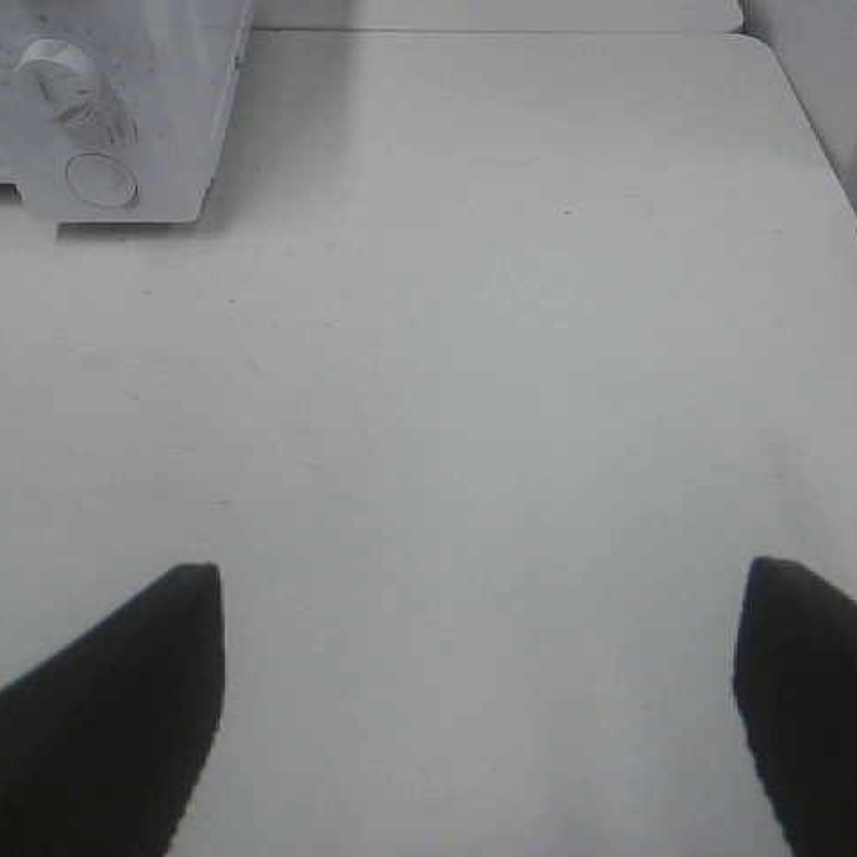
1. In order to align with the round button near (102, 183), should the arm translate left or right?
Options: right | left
left
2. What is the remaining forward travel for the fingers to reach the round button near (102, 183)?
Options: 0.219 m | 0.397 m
0.397 m
